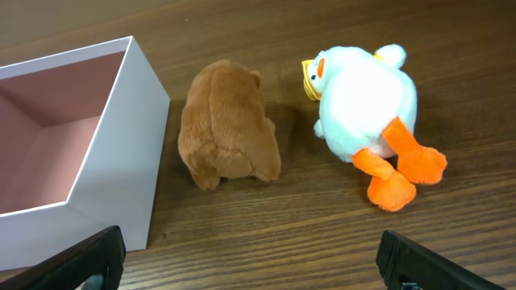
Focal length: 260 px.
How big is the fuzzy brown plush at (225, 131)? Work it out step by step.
Actual span ≈ 9.7 cm
Edge pixels: (214, 63), (233, 177)
Span in pixels = sqrt((233 - 214)^2 + (177 - 63)^2) = 116 px
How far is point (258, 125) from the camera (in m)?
0.203
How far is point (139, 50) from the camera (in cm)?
27.6
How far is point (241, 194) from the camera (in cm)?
23.7
